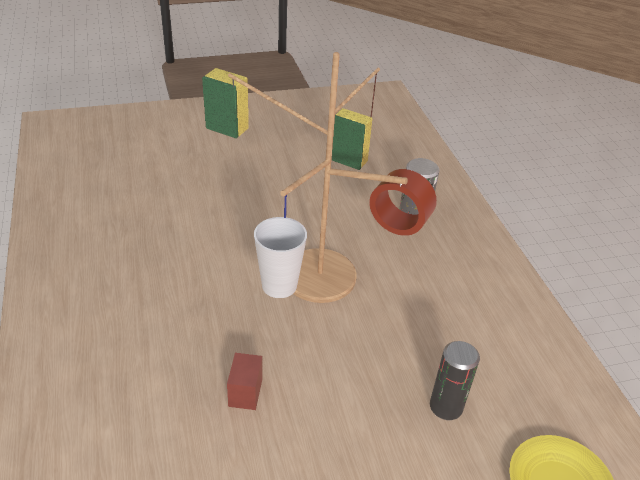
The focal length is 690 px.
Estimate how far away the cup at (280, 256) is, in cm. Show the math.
Physical size ~ 12.2 cm
Edge pixels: (280, 217), (280, 297)
Size in the image = 297 - 217 = 80 px
Depth = focal length * physical size / size in the image = 690 * 12.2 / 80 = 105.2 cm
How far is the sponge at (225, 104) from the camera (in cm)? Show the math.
Physical size ~ 10.6 cm
Edge pixels: (224, 71), (226, 134)
Size in the image = sqrt((226 - 224)**2 + (134 - 71)**2) = 63 px
Depth = focal length * physical size / size in the image = 690 * 10.6 / 63 = 116.1 cm
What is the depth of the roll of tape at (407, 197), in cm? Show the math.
Physical size ~ 10.8 cm
Edge pixels: (381, 224), (426, 179)
Size in the image = sqrt((426 - 381)**2 + (224 - 179)**2) = 64 px
Depth = focal length * physical size / size in the image = 690 * 10.8 / 64 = 116.4 cm
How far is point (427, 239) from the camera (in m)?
1.384
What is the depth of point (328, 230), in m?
1.389
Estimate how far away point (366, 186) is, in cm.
150.7
